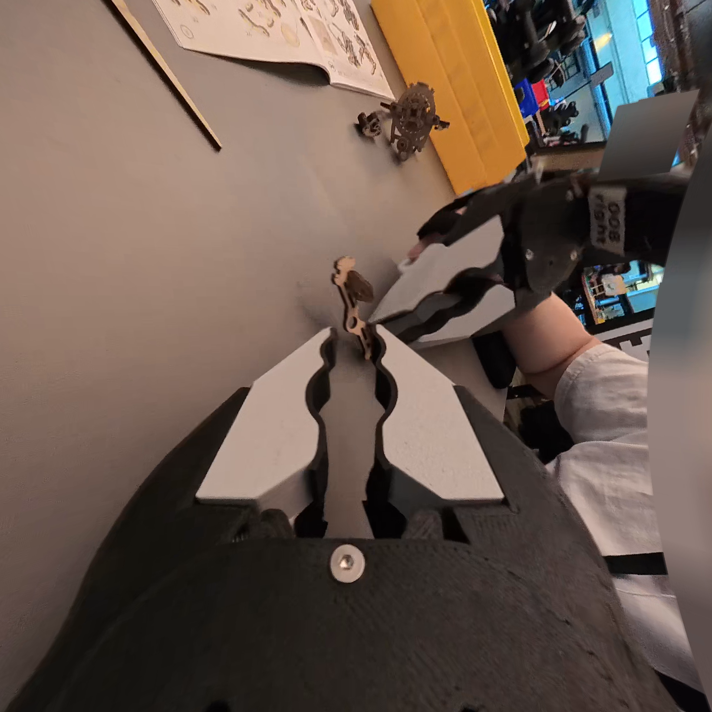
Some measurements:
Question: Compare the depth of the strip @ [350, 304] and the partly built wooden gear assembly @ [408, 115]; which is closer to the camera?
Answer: The strip is closer.

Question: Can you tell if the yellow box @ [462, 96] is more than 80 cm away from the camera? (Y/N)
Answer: N

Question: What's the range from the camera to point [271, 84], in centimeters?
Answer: It's 20.8 cm away.

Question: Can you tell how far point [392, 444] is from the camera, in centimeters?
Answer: About 7.6 cm from the camera.

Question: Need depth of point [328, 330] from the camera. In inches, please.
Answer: That's 5.0 in.

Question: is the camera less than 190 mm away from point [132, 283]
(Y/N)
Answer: Y

